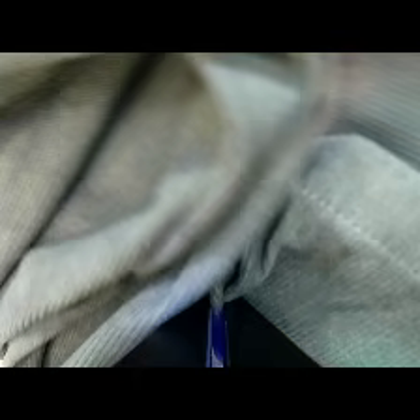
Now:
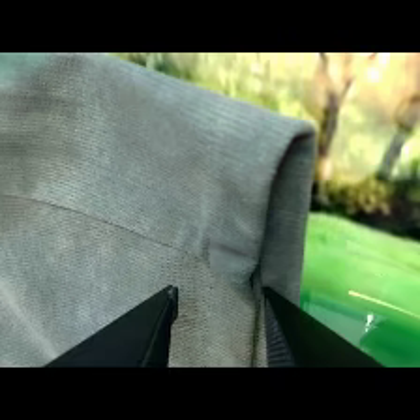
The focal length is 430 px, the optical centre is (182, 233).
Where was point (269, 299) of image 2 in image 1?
on the gripper
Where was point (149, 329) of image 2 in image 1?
on the gripper
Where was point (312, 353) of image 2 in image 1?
on the gripper
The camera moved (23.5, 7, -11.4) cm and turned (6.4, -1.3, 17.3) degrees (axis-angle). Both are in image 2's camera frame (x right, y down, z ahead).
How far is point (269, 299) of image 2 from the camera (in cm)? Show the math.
Match in image 1: it moves with the camera, so can't triangulate
Depth ≈ 15.0 cm
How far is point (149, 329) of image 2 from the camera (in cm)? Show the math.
Match in image 1: it moves with the camera, so can't triangulate
Depth ≈ 12.4 cm
